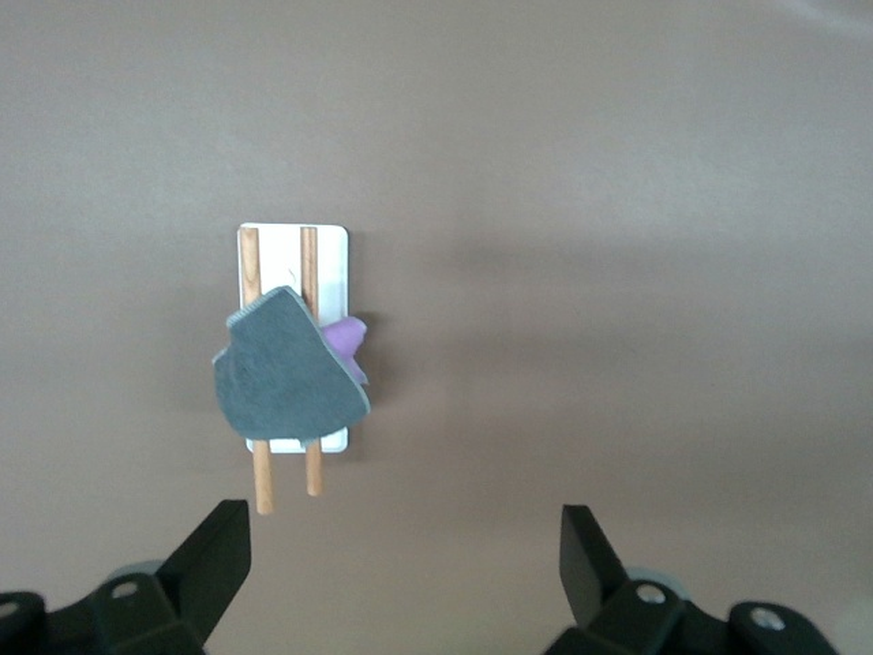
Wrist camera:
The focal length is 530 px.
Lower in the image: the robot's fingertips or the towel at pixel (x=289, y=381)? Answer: The robot's fingertips.
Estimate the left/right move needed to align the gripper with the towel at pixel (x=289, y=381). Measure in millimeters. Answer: Left 111 millimeters.
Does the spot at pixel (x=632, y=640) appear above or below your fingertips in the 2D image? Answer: Below.
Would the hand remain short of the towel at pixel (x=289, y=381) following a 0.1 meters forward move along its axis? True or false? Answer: True.
